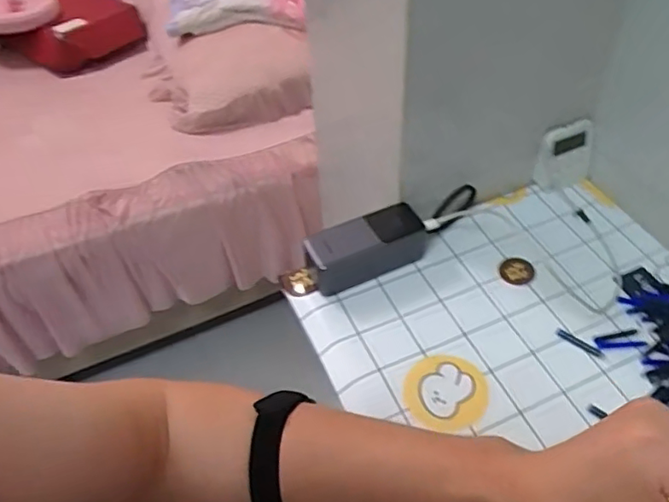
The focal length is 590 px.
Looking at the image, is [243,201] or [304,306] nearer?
[304,306]

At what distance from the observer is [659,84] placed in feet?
2.00

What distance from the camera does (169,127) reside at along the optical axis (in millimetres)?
1263

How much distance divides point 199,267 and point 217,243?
0.220 ft

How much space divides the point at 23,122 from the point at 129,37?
1.083 ft

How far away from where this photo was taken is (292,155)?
1.19 metres

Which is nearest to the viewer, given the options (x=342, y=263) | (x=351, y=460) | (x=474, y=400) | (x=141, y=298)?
(x=351, y=460)

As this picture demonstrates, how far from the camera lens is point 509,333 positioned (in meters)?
0.59

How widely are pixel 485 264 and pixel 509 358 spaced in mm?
125

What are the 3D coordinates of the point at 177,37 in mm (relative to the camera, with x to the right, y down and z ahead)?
(-358, -489, 1364)

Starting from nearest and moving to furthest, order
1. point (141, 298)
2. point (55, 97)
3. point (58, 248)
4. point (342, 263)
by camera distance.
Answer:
point (342, 263)
point (58, 248)
point (141, 298)
point (55, 97)

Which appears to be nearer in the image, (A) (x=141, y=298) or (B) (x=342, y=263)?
(B) (x=342, y=263)

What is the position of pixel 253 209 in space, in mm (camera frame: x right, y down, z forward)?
(-160, -83, 1178)

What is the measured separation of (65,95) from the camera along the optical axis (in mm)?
1429

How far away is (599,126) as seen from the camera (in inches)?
27.14

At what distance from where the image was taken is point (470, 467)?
0.33 m

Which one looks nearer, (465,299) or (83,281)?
(465,299)

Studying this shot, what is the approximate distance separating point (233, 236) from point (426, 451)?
2.993 ft

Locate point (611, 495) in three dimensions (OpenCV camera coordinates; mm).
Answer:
(133, 118, 276)

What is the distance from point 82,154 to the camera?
129.8cm

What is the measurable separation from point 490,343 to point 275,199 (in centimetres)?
67.9

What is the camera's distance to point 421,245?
0.66m
